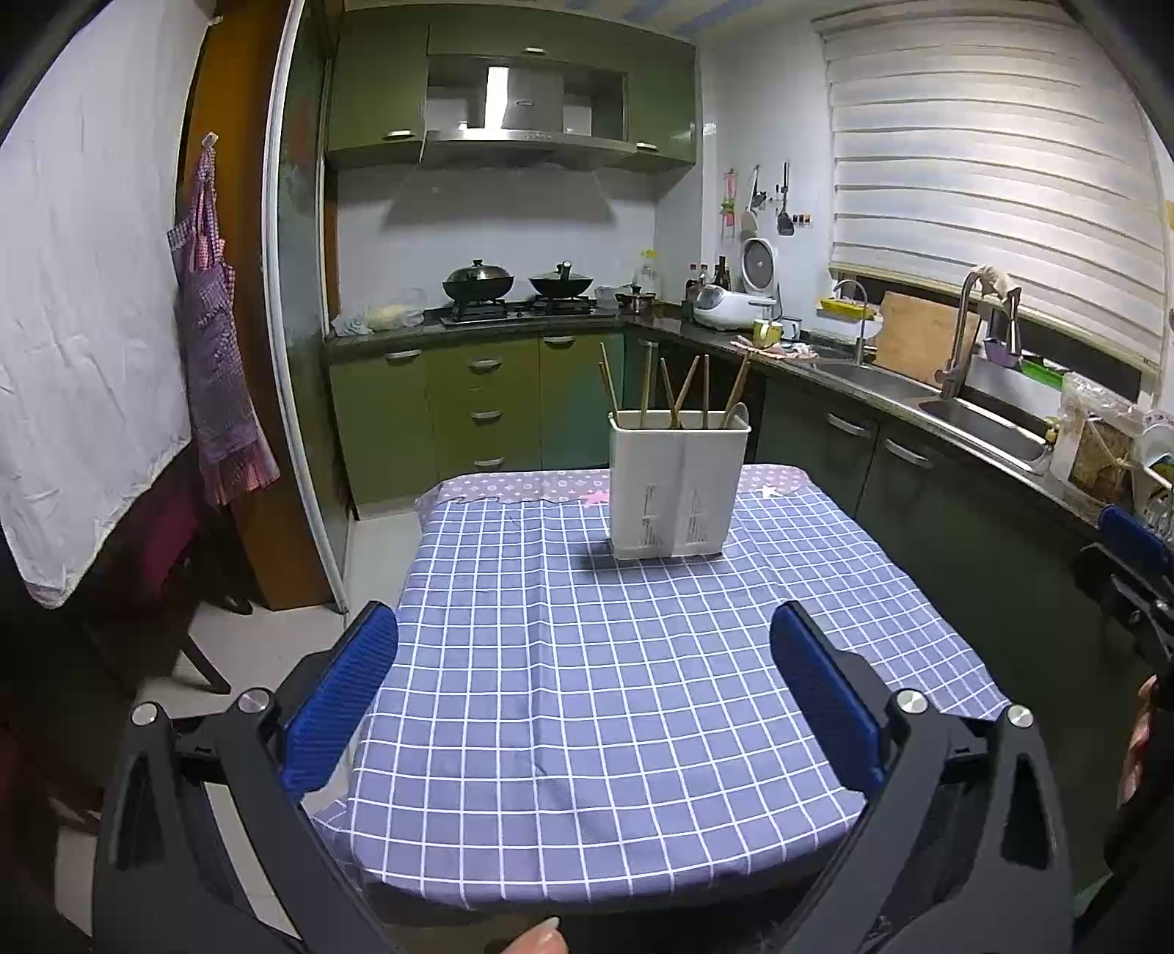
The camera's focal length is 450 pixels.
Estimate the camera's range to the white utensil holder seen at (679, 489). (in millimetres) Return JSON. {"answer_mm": 469}
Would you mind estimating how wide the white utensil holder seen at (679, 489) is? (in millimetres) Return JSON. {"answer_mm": 140}
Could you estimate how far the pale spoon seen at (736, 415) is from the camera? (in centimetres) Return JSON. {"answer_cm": 48}
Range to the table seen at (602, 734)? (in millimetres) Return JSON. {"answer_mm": 306}
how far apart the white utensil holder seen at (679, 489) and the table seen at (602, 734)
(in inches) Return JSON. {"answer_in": 10}
